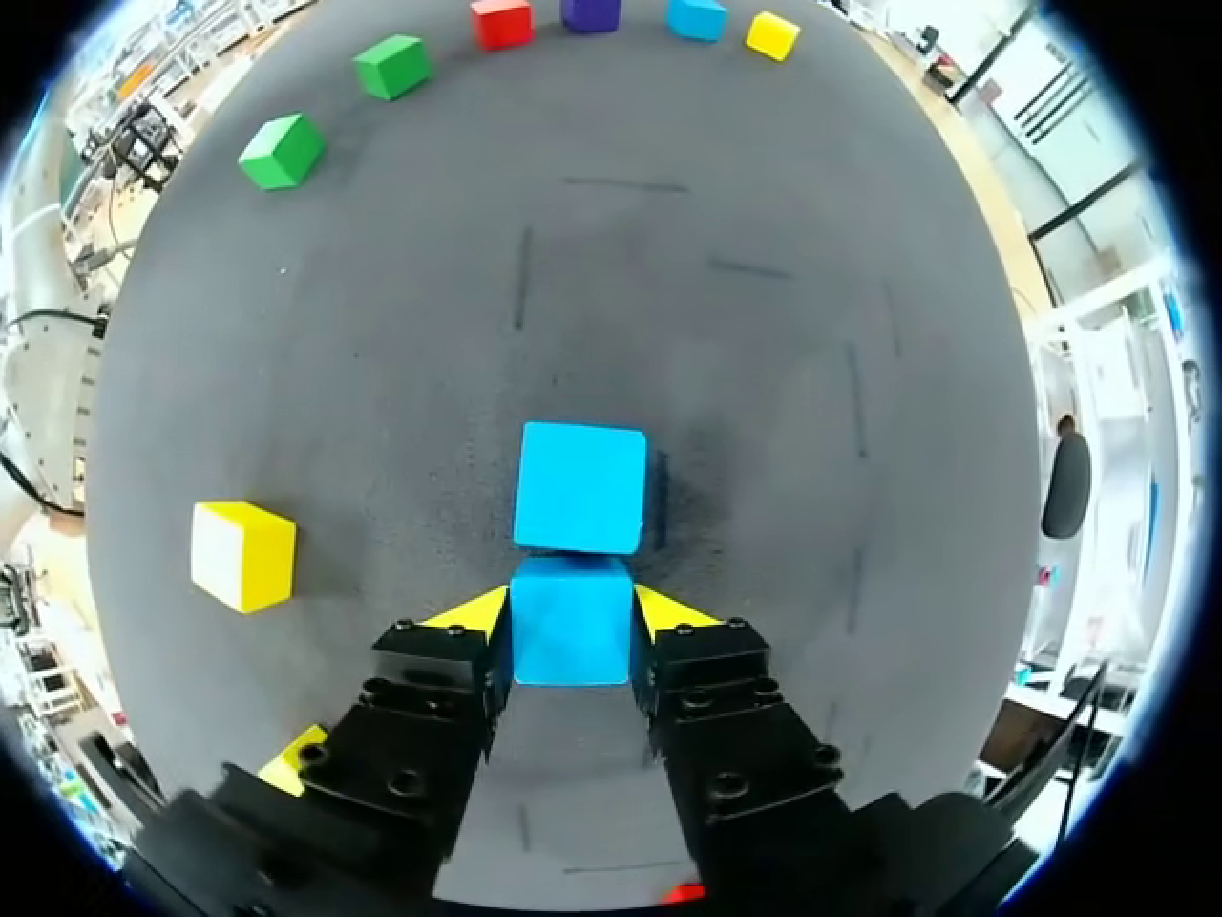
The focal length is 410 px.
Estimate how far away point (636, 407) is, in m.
0.126
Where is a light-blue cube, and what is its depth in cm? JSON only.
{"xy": [569, 602], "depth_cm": 8.9}
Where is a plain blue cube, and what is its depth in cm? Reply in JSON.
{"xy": [583, 472], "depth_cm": 9.3}
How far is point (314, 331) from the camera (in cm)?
12.5
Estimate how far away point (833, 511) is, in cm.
12.5
